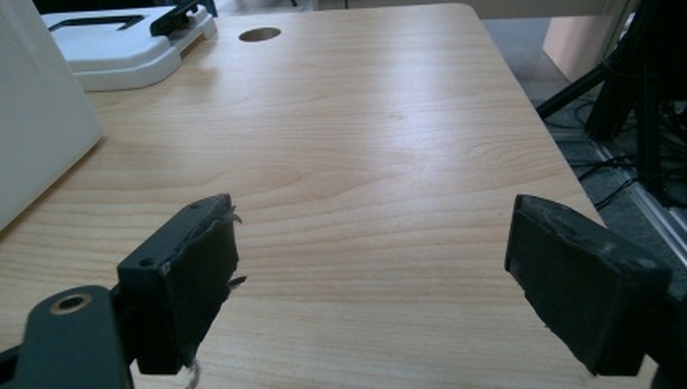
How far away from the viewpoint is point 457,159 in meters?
0.205

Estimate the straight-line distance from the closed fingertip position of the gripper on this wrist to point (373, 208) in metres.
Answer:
0.068

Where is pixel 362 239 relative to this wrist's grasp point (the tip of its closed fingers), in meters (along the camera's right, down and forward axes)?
(0.000, 0.015, 0.053)

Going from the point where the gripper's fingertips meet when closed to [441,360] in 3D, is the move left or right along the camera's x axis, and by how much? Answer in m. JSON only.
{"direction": "right", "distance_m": 0.025}

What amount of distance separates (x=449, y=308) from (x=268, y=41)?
0.358 meters

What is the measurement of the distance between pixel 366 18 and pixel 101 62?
28.9cm

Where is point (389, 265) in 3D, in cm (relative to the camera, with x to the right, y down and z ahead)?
(2.0, 3.1, 15.3)

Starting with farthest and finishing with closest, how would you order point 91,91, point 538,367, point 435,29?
1. point 435,29
2. point 91,91
3. point 538,367

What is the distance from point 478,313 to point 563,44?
1.639 meters

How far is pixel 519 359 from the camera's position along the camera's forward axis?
0.393 feet

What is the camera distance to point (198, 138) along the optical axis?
24.5 centimetres

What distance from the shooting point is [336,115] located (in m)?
0.254

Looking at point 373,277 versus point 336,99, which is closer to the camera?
point 373,277

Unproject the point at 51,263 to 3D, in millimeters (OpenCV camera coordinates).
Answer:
(-141, 33, 168)

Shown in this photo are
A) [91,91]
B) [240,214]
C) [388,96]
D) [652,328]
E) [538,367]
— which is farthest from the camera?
[91,91]

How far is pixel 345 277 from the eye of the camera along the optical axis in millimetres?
150

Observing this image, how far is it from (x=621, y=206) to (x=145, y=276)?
1.248 m

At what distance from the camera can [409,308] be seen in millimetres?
137

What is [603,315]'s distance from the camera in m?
0.063

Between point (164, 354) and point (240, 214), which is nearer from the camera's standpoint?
point (164, 354)

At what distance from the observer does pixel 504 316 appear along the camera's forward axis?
0.131 meters

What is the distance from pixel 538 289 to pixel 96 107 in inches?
13.57

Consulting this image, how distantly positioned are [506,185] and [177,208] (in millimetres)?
177

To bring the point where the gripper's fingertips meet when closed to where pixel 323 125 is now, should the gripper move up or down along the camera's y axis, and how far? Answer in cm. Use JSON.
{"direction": "up", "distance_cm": 5.4}

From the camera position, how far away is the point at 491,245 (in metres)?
0.157

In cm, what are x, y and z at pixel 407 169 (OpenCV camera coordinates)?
(3.7, -1.4, 20.1)

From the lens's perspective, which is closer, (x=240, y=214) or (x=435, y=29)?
(x=240, y=214)
